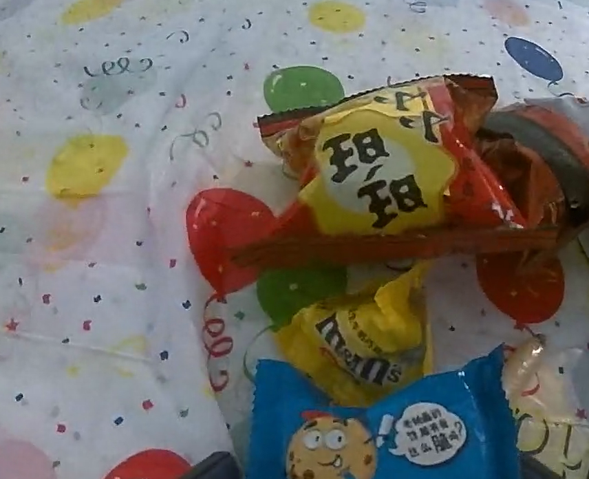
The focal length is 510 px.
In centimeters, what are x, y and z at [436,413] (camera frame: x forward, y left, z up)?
(13.1, -3.9, -4.7)

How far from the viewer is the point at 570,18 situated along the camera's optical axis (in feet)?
1.258

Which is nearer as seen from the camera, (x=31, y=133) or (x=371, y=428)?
(x=371, y=428)

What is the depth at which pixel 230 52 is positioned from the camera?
0.289 m

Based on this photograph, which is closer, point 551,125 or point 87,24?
point 551,125

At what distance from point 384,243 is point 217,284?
0.066 metres

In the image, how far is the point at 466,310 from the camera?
196mm

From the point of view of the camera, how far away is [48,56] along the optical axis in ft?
0.944

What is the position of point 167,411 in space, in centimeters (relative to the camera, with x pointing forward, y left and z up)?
(16.2, 4.4, -5.5)

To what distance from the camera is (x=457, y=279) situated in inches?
8.05

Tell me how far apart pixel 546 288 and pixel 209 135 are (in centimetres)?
17.0

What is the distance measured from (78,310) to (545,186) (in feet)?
0.590

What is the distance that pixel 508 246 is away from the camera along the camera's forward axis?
0.544 ft

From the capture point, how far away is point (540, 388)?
0.177m

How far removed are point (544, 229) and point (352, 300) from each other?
75 mm

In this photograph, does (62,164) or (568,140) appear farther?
(62,164)

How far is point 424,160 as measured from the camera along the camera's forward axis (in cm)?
15.7

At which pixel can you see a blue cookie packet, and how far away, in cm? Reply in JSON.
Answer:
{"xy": [380, 471], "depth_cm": 12.2}
